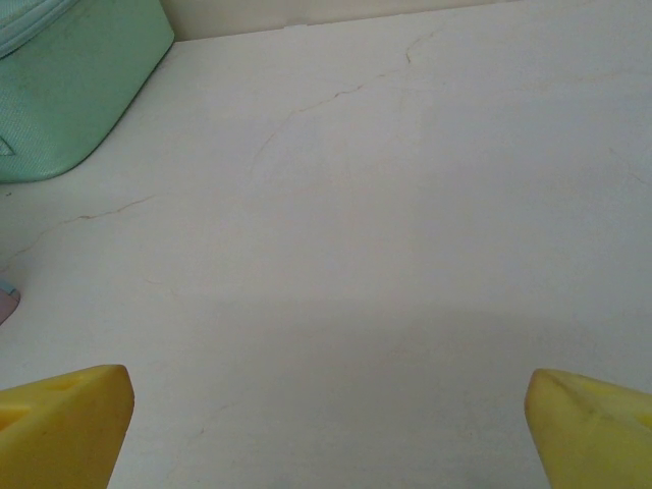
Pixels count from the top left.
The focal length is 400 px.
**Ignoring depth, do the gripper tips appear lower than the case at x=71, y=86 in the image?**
yes

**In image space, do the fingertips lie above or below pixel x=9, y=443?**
above

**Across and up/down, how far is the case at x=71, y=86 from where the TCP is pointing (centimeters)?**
left: 17.5 cm; up: 4.7 cm

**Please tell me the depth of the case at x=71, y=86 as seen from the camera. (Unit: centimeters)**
roughly 26.9 cm

